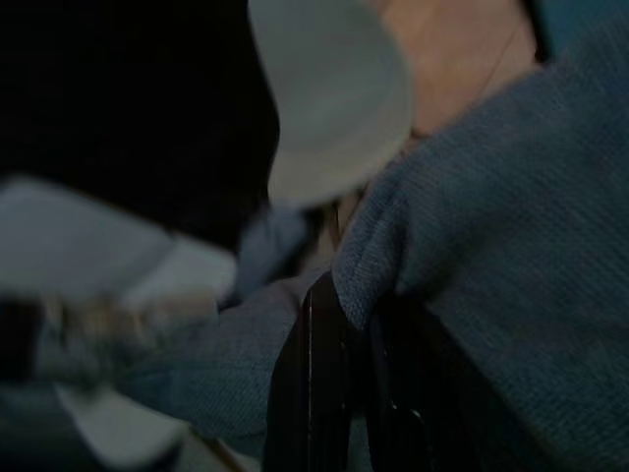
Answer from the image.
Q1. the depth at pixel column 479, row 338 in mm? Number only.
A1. 76

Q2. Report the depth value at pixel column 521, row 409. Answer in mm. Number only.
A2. 68

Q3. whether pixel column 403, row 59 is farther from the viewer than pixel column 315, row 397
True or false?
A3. true

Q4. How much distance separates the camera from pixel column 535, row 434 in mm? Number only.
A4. 67

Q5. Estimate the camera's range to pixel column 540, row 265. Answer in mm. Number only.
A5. 77

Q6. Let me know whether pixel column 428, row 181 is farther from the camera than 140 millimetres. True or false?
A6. false

